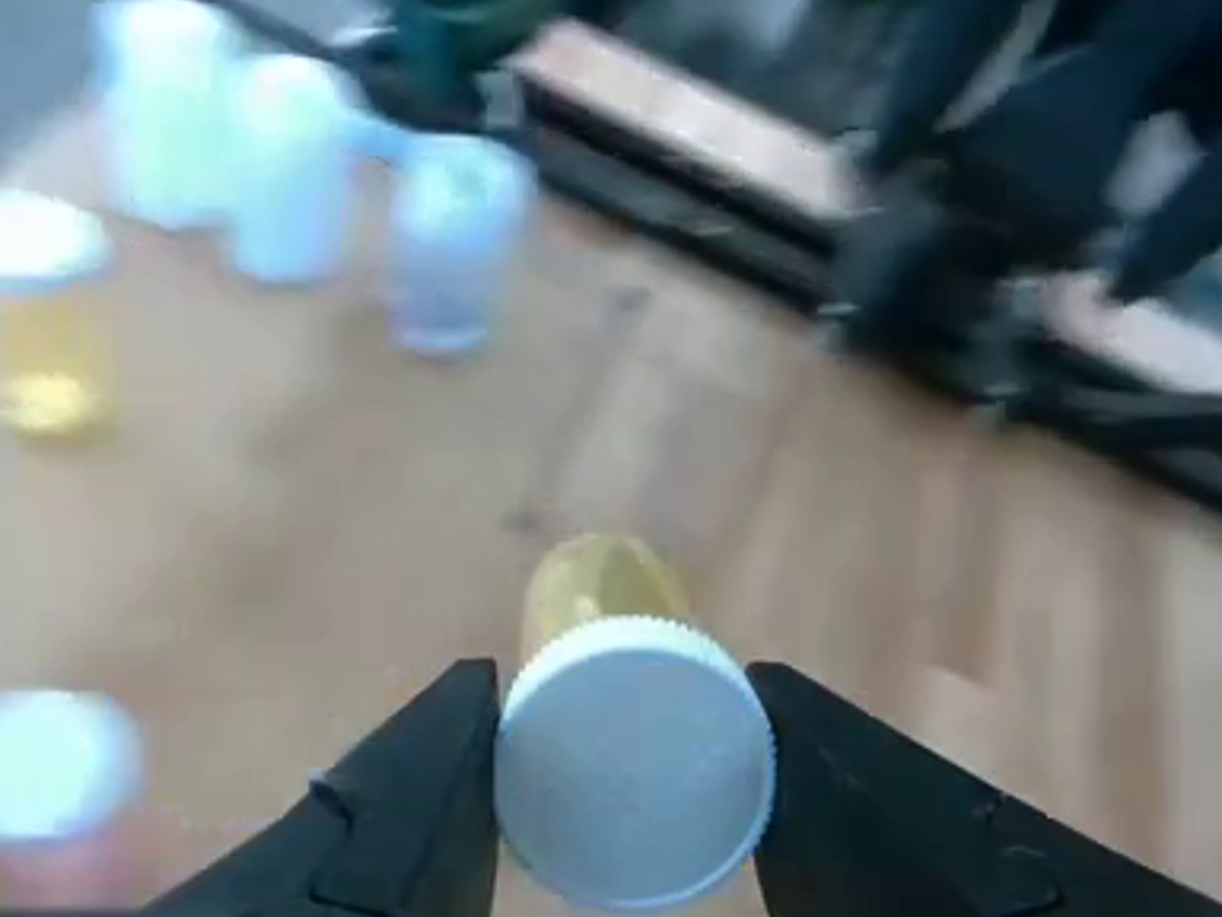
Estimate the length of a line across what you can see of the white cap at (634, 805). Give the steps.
Actual size ≈ 2.7 cm
Edges: (634, 619), (634, 912)
Size in the image = 912 − 619 = 293 px
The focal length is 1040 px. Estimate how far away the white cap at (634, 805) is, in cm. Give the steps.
Distance from the camera = focal length × actual size ÷ size in the image = 1040 × 2.7 ÷ 293 = 9.6 cm
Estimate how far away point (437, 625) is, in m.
0.270
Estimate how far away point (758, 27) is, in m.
2.349
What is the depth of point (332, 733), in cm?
24.7
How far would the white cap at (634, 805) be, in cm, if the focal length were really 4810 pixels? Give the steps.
Distance from the camera = focal length × actual size ÷ size in the image = 4810 × 2.7 ÷ 293 = 44.3 cm
